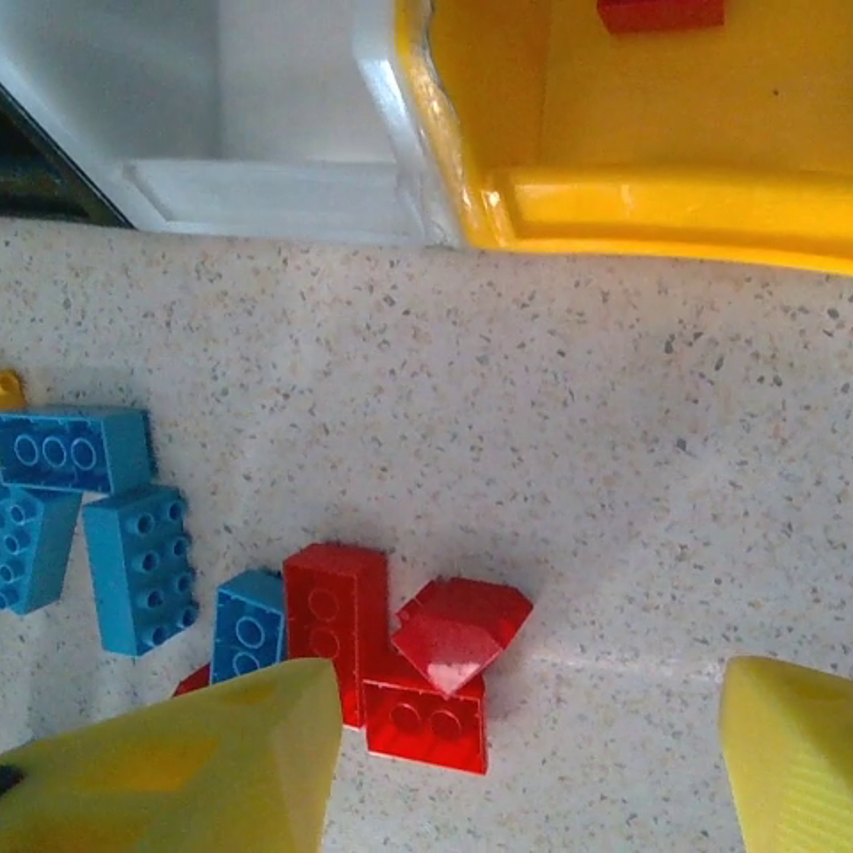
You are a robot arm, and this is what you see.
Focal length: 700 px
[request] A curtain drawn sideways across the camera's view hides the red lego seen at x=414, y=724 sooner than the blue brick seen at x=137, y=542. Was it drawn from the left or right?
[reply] Right.
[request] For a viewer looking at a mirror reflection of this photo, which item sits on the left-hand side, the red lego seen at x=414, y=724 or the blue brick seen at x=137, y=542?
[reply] The red lego.
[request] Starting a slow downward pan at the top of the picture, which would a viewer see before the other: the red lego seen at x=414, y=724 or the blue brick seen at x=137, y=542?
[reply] The blue brick.
